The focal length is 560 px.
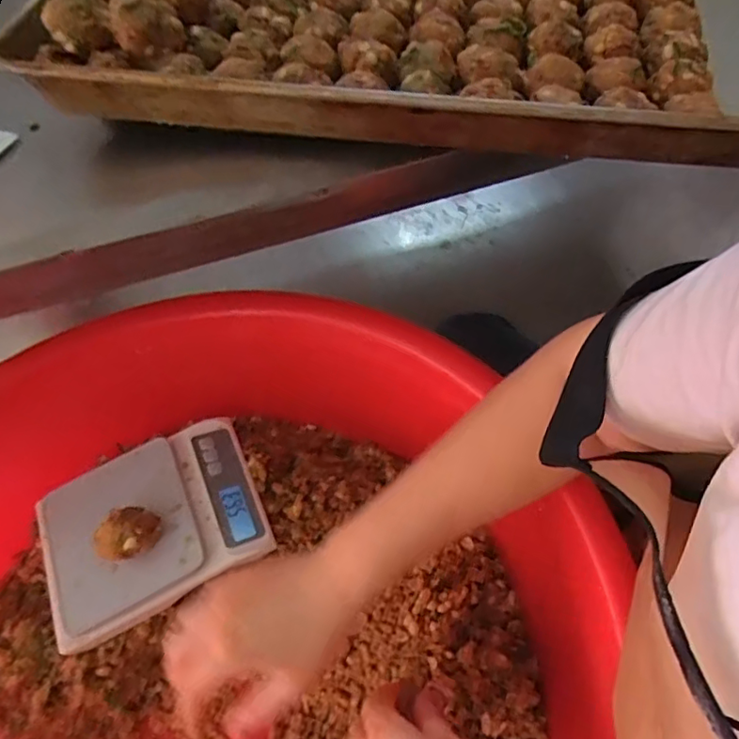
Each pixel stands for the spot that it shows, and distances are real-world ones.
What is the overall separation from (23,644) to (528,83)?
61.3cm

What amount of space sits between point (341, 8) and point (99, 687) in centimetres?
60.6

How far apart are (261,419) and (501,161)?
37.7 centimetres

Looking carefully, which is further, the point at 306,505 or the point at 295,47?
the point at 306,505

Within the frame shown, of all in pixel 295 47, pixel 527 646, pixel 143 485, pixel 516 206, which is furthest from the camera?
pixel 516 206

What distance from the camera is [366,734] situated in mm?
399

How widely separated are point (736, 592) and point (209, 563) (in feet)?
1.404

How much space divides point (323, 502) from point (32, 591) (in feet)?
0.892

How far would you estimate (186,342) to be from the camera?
1.827ft

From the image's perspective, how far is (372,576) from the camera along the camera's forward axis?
0.383m

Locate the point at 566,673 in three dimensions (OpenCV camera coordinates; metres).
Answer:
(0.157, 0.240, 0.437)

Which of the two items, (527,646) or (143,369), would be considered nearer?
(527,646)

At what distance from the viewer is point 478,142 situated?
384 millimetres

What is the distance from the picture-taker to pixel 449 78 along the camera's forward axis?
0.401 metres

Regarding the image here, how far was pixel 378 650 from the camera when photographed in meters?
0.504

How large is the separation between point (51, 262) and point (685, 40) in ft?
1.590

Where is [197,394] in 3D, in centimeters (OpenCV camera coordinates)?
(-17.3, 2.5, 61.4)

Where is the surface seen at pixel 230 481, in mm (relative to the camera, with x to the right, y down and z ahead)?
(-129, 107, 569)

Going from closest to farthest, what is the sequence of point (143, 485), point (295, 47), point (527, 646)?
point (295, 47), point (527, 646), point (143, 485)

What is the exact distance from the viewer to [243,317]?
534 mm

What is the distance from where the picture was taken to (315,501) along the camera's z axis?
1.874ft

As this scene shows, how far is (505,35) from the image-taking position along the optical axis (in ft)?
1.351

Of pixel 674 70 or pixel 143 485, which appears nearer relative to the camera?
pixel 674 70
